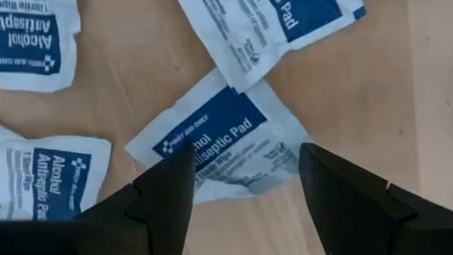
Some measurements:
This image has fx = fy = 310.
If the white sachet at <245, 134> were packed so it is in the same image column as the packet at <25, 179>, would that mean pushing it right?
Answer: no
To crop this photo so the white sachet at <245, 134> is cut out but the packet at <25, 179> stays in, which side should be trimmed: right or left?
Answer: right
